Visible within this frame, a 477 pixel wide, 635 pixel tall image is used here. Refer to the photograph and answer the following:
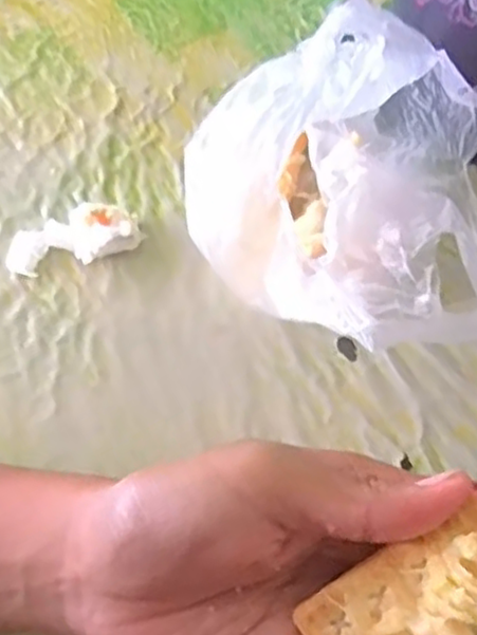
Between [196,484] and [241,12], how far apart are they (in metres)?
0.43

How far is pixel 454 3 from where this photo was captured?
369mm

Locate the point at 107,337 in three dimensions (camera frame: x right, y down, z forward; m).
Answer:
(-0.069, 0.011, 0.389)

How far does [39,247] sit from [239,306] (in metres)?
0.12

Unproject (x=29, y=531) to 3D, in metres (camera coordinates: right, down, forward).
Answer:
(-0.066, 0.068, 0.232)

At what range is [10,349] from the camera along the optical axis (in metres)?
0.38

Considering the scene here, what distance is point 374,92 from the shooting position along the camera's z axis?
335 mm

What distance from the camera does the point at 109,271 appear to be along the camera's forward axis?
1.354 feet

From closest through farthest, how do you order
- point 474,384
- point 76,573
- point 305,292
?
1. point 76,573
2. point 305,292
3. point 474,384

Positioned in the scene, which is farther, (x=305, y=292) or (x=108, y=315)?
(x=108, y=315)

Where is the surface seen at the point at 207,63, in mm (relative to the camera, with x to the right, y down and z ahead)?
(-21, -171, 505)

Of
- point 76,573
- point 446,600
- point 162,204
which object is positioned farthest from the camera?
point 162,204

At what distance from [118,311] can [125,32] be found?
9.25 inches

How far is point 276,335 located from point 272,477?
0.19 metres

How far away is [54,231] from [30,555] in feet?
0.76

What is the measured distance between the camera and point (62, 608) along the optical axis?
22.7 centimetres

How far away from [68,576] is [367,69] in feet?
0.78

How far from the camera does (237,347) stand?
1.257 ft

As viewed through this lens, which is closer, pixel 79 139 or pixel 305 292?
pixel 305 292

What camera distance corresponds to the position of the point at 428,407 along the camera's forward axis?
0.36 meters

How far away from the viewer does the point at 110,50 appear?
51.4 centimetres

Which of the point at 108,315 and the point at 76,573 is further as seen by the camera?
the point at 108,315

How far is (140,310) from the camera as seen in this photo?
400 mm
